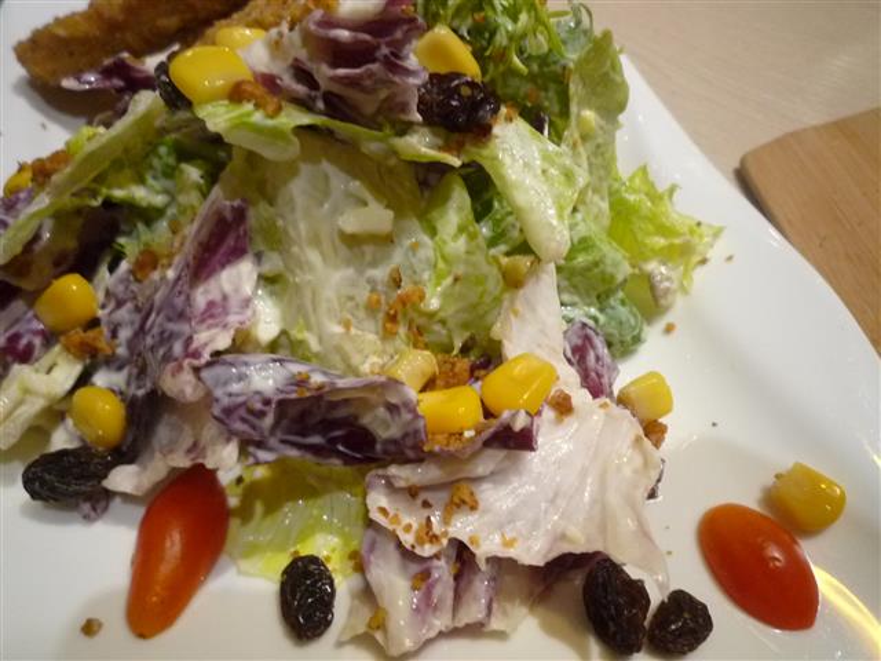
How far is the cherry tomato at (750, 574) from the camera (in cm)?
14.0
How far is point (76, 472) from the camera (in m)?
0.137
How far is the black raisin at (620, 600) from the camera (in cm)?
13.6
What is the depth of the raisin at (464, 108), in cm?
14.7
